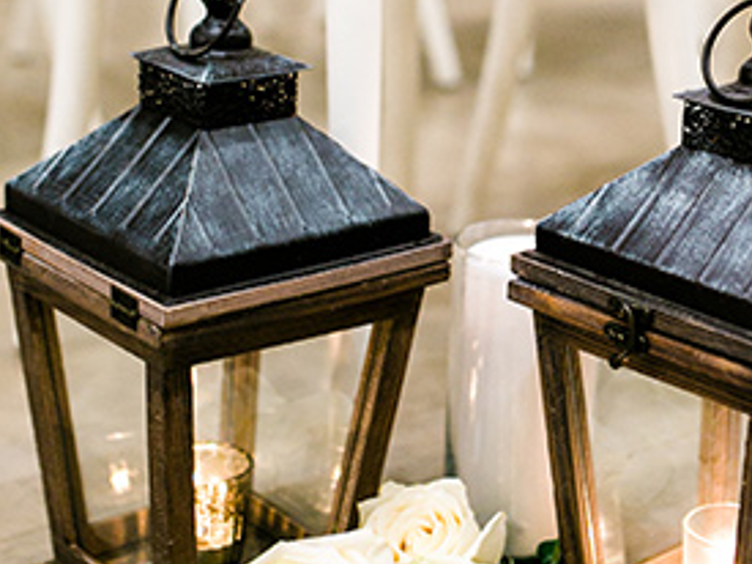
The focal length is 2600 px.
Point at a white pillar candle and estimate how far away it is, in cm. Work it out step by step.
Location: (499, 390)
Edge pixels: (479, 225), (518, 554)
Apparent size = √((518 − 479)² + (554 − 225)²) = 331 px
Actual size ≈ 18.0 cm
Distance from the camera = focal length × actual size / apparent size = 2600 × 18.0 / 331 = 141.4 cm
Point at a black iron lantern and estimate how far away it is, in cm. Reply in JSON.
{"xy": [747, 392], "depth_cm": 121.7}
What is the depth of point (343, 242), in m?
1.318
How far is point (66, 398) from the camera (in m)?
1.357
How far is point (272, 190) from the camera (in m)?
1.310
